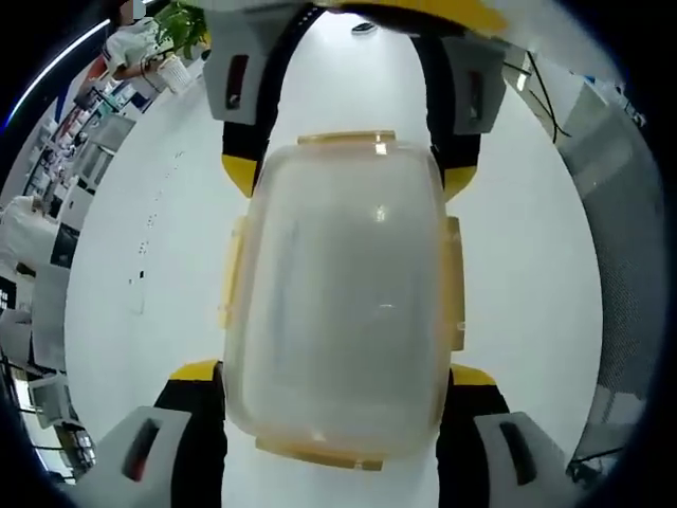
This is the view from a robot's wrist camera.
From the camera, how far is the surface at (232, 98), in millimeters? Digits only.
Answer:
63
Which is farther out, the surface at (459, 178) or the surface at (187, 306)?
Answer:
surface at (187, 306)
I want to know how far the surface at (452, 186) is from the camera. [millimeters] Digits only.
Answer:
106
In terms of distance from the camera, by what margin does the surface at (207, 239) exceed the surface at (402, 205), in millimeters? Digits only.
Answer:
59
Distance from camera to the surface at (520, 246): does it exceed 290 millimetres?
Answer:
no
